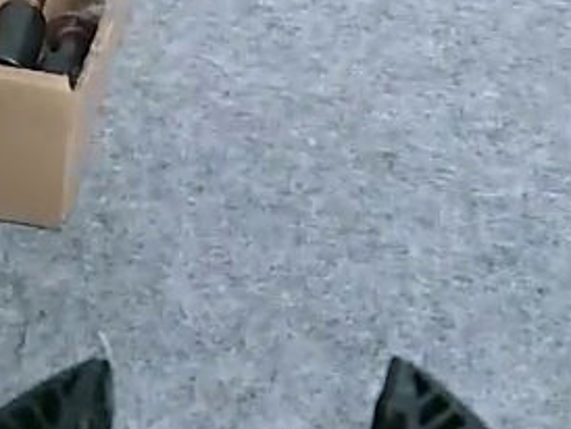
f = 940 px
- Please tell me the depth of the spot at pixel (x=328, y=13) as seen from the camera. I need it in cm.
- 37.8 cm
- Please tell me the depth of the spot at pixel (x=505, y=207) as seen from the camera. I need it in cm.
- 31.2 cm
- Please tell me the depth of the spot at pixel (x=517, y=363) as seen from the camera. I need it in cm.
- 26.4 cm
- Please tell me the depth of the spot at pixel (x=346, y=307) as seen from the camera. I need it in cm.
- 26.6 cm
